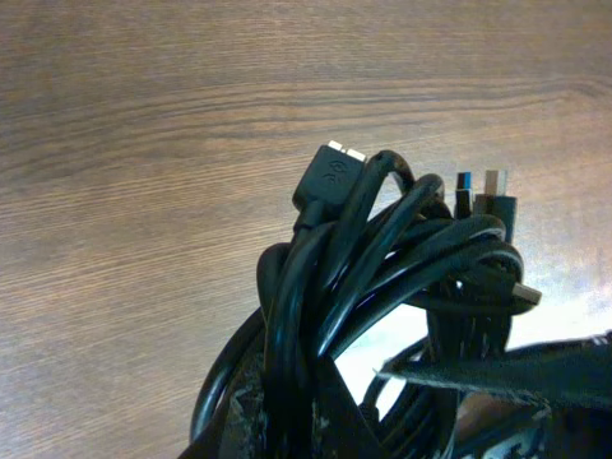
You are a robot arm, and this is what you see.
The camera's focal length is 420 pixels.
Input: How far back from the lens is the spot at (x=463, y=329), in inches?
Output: Approx. 4.6in.
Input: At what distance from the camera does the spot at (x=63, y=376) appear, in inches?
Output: Approx. 10.3in.
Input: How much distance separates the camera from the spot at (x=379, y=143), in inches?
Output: Approx. 13.5in.
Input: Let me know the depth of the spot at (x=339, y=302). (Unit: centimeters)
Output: Approx. 9.1cm.
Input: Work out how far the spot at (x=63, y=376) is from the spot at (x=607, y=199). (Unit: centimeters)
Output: Approx. 56.9cm.
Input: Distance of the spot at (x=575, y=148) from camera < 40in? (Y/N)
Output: Y.
